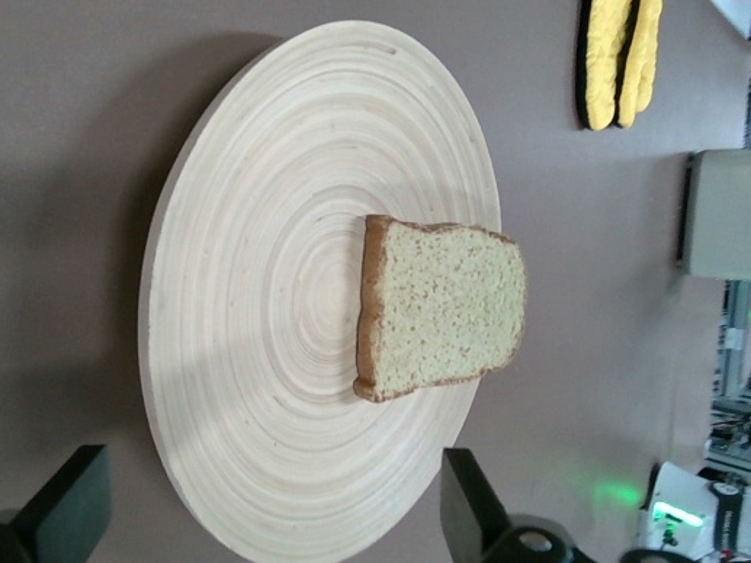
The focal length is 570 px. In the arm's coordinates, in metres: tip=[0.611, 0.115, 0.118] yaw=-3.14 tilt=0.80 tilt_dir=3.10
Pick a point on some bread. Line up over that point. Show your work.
Bread: at (443, 285)
Spot straight below the gripper: (84, 386)
Error right in the image ≈ 0.227 m
Error up in the image ≈ 0.024 m
Image right, in the arm's axes = (cos(yaw), sin(yaw)) = (cos(-3.14), sin(-3.14)) = (-1.000, -0.002)
Image up, in the arm's axes = (-sin(yaw), cos(yaw)) = (0.002, -1.000)
Move = error right × image right + error up × image up = 0.227 × (-1.000, -0.002) + 0.024 × (0.002, -1.000) = (-0.227, -0.024) m
Goal = tip + move = (0.611, 0.115) + (-0.227, -0.024) = (0.384, 0.091) m
Distance to move = √((-0.227)² + (-0.024)²) = 0.228 m
Lined up to begin with (within 0.02 m)? 0.228 ≥ 0.02, so no
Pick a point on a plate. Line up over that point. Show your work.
Plate: at (346, 124)
Spot straight below the gripper: (84, 386)
Error right in the image ≈ 0.145 m
Error up in the image ≈ 0.124 m
Image right, in the arm's axes = (cos(yaw), sin(yaw)) = (cos(-3.14), sin(-3.14)) = (-1.000, -0.002)
Image up, in the arm's axes = (-sin(yaw), cos(yaw)) = (0.002, -1.000)
Move = error right × image right + error up × image up = 0.145 × (-1.000, -0.002) + 0.124 × (0.002, -1.000) = (-0.145, -0.124) m
Goal = tip + move = (0.611, 0.115) + (-0.145, -0.124) = (0.466, -0.009) m
Distance to move = √((-0.145)² + (-0.124)²) = 0.191 m
Lined up to begin with (within 0.02 m)? 0.191 ≥ 0.02, so no
